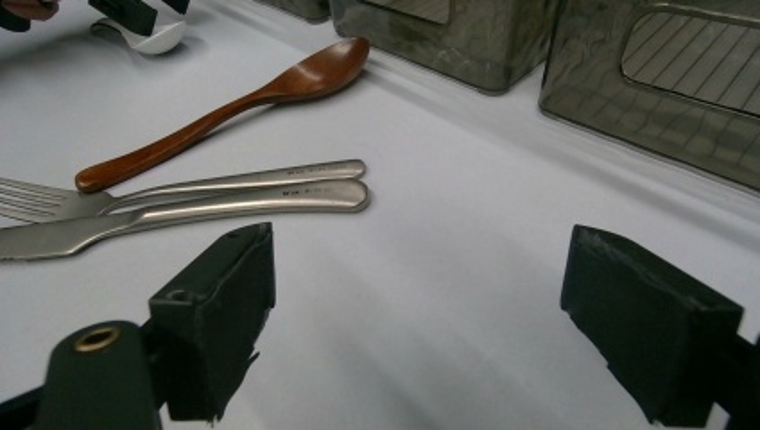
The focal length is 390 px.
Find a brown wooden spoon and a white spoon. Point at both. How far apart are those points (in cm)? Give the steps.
Brown wooden spoon: at (328, 70), depth ≈ 23.2 cm
White spoon: at (155, 43), depth ≈ 29.6 cm
Difference in the image plane ≈ 14.8 cm
Depth difference = 29.6 - 23.2 = 6.4 cm
Distance = √(difference in the image plane² + depth difference²) = √(14.8² + 6.4²) = 16.1 cm
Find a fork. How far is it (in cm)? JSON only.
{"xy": [34, 203], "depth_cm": 20.2}
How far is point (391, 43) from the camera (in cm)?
25.4
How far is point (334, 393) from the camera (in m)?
0.127
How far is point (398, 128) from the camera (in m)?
0.212
